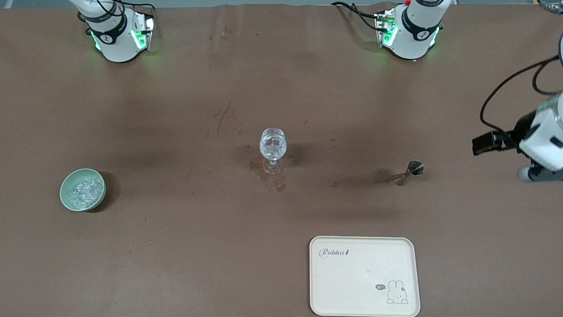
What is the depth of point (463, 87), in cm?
122.8
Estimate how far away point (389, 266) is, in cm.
102.4
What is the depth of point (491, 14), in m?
1.347
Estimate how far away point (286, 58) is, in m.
1.280
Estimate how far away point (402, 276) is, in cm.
101.4
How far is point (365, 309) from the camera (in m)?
0.981
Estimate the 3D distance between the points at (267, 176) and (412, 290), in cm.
53.4
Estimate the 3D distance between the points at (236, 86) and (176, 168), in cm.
35.9
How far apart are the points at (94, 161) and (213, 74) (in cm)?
50.5
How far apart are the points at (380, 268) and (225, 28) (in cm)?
99.5
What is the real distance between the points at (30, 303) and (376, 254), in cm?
100.1
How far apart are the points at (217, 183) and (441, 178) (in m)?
0.710
